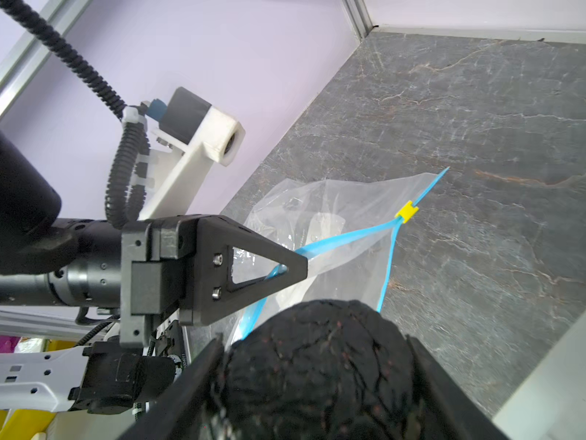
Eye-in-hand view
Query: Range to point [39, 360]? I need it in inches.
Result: Around 13.7 in
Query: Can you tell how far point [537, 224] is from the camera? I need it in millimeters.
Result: Around 232 mm
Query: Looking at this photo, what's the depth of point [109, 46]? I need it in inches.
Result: Around 17.8 in
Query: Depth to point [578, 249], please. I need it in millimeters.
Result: Around 206 mm
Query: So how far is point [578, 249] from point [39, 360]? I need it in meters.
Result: Around 0.617 m
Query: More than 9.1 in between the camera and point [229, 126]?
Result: No
